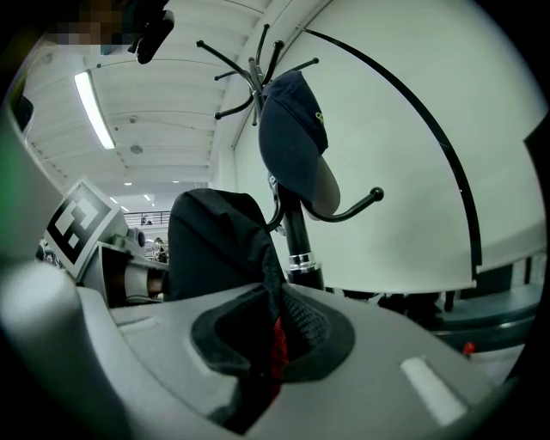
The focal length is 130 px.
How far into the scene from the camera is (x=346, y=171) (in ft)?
1.55

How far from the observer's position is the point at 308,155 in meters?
0.15

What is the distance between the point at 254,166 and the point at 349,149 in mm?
964

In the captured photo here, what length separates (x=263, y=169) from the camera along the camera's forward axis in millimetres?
1079

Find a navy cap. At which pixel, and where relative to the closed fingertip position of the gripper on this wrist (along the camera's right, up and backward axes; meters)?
(295, 146), offset (0.030, 0.136, -0.030)

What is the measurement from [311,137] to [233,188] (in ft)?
5.59

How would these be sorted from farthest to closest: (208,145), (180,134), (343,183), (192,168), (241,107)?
(192,168) > (208,145) > (180,134) > (343,183) > (241,107)

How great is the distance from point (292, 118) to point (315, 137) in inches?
1.47

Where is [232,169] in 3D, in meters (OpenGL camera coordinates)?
(-0.623, 0.719, -1.765)

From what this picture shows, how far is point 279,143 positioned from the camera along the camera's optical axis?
130 millimetres

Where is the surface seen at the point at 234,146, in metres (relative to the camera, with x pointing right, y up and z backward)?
(-0.649, 1.146, -1.837)

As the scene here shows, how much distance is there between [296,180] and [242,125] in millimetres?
1859

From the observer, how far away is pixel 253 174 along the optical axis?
1.25m

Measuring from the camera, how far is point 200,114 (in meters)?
1.40

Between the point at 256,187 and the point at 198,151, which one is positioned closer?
the point at 256,187

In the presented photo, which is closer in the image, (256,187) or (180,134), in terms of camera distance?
(256,187)

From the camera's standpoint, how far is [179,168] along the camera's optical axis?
2288 mm

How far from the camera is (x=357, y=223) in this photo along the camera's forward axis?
448 mm
